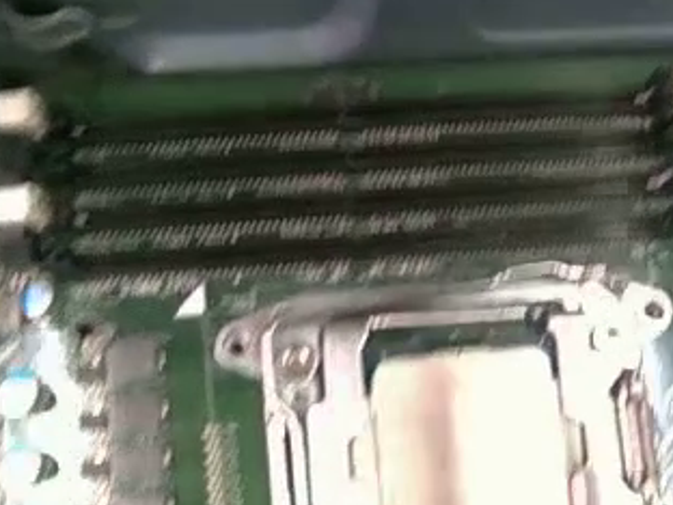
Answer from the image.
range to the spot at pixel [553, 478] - 17.8 centimetres
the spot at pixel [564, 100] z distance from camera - 20.3 centimetres
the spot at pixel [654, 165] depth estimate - 19.8 centimetres
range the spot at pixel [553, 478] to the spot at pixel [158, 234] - 10.1 centimetres
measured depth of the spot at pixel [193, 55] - 20.1 centimetres
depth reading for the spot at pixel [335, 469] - 17.8 centimetres
